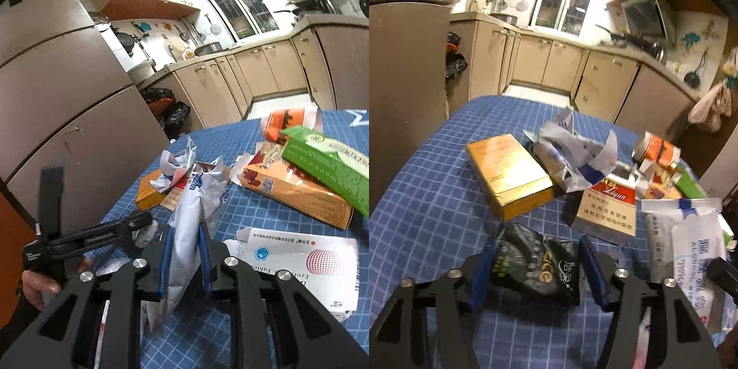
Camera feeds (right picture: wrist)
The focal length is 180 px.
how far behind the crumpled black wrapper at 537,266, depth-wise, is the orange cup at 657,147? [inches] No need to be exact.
6

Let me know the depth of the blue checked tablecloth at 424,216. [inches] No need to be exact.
5

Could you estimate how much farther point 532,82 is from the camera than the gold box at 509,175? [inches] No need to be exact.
72

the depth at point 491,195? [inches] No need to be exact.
5

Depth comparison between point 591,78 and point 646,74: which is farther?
point 591,78

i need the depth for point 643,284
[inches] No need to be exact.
3

